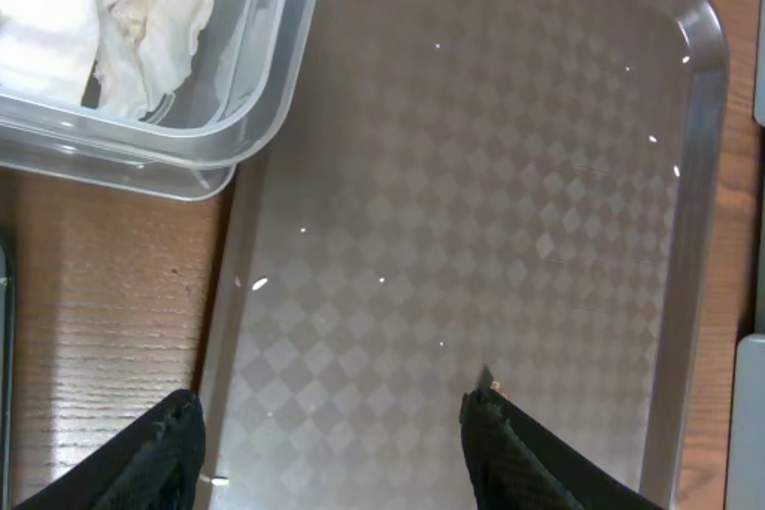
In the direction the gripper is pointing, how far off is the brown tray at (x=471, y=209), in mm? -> Estimated 160 mm.
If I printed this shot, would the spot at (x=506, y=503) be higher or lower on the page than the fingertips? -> In the shot, the spot at (x=506, y=503) appears lower than the fingertips.
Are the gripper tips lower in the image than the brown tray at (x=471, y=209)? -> Yes.
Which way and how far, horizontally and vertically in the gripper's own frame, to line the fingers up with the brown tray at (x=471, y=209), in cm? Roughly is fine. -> It's 7 cm right and 2 cm down in the gripper's frame.
